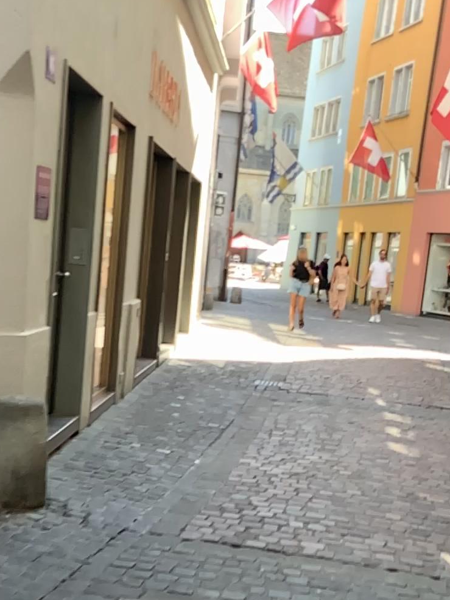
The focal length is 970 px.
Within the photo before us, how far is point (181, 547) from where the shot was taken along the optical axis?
14.7 feet

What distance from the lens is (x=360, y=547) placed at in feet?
15.4

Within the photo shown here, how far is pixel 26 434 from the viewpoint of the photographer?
480 cm

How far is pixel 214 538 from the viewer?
4.67m
